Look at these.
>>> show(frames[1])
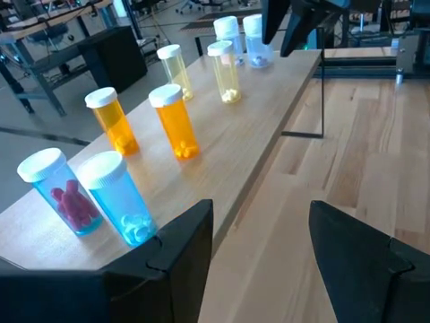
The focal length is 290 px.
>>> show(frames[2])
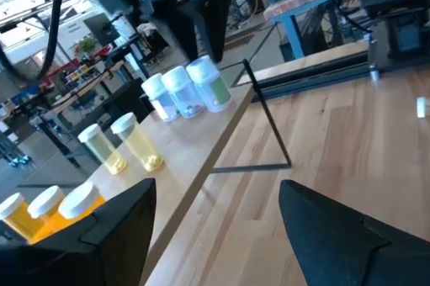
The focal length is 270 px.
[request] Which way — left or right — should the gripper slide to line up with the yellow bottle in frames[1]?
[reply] left
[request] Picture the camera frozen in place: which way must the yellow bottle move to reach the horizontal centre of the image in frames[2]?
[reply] right
